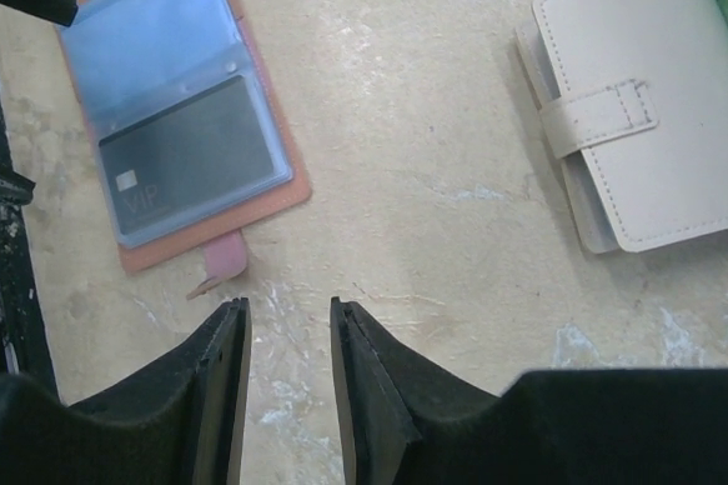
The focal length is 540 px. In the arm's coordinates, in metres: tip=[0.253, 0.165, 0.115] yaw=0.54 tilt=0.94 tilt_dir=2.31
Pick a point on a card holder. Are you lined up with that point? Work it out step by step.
Card holder: at (664, 148)
Where the gripper would land if lowered vertically: (350, 310)
Error right in the picture ≈ 0.123 m
Error up in the picture ≈ 0.059 m
Picture right, in the arm's axes = (cos(yaw), sin(yaw)) = (cos(0.54), sin(0.54)) = (0.858, 0.514)
Picture up, in the arm's axes = (-sin(yaw), cos(yaw)) = (-0.514, 0.858)
Move = error right × picture right + error up × picture up = 0.123 × (0.858, 0.514) + 0.059 × (-0.514, 0.858) = (0.075, 0.114) m
Target = tip + move = (0.253, 0.165) + (0.075, 0.114) = (0.328, 0.279) m
Length of the move = √(0.075² + 0.114²) = 0.136 m
Lined up (within 0.02 m)? 0.136 ≥ 0.02, so no
